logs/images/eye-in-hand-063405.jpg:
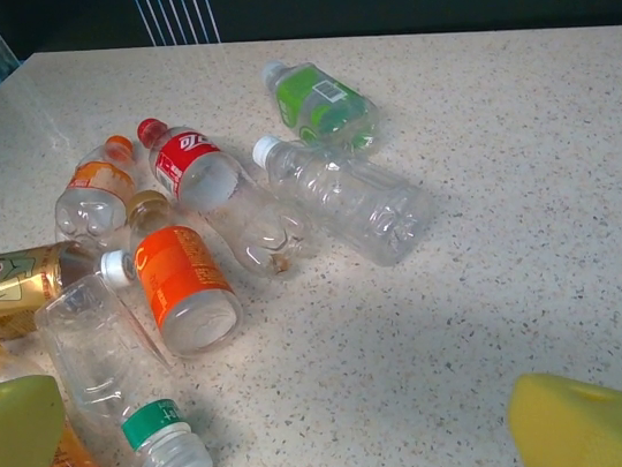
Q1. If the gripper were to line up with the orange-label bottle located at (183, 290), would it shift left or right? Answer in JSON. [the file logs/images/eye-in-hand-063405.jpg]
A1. {"estimate": "left"}

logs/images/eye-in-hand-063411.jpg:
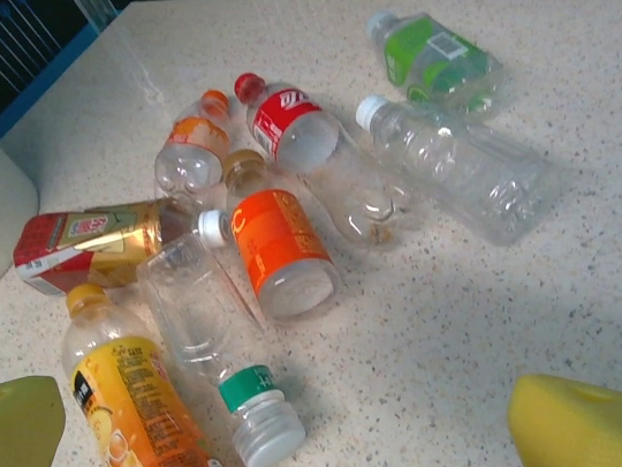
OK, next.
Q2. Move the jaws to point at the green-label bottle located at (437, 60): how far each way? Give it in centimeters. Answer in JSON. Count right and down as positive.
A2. {"right_cm": 12.7, "down_cm": -3.5}

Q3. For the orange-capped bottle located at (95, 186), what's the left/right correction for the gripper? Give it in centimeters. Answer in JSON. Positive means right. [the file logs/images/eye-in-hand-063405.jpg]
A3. {"right_cm": -16.8}

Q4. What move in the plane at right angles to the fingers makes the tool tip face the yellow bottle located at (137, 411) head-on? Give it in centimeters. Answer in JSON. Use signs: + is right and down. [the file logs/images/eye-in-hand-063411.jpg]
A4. {"right_cm": -8.4, "down_cm": 14.1}

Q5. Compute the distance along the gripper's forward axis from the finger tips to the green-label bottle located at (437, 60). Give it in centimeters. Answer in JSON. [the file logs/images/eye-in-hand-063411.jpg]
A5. {"estimate_cm": 31.8}

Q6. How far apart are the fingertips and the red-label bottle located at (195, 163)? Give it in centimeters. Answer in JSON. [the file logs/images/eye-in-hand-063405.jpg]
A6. {"estimate_cm": 31.2}

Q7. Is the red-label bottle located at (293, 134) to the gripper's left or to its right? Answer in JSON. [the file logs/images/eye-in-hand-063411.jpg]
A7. {"estimate": "right"}

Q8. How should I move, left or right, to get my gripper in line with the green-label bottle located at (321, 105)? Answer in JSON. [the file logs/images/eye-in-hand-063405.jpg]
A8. {"estimate": "right"}

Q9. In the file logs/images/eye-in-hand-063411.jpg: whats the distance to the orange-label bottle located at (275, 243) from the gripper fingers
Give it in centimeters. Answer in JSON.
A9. {"estimate_cm": 21.0}

